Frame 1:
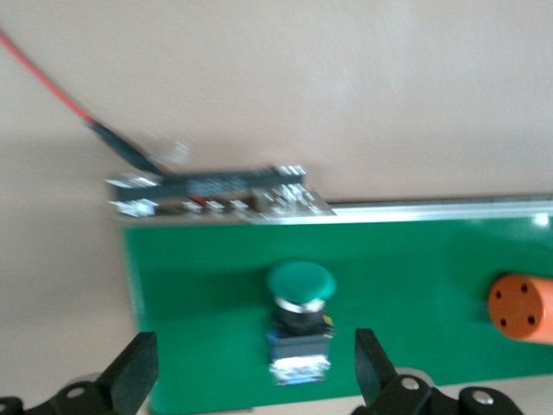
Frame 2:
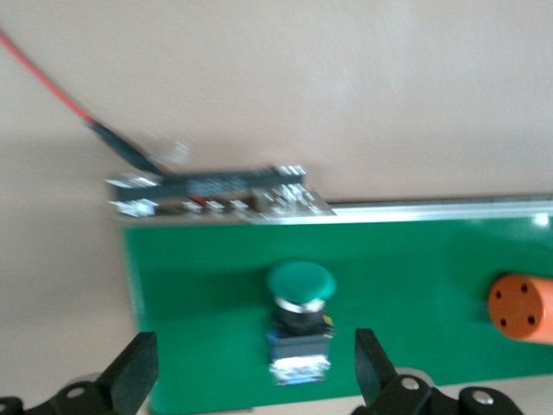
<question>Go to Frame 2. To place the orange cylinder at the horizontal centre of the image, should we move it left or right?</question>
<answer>left</answer>
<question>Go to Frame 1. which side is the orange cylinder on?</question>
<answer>right</answer>
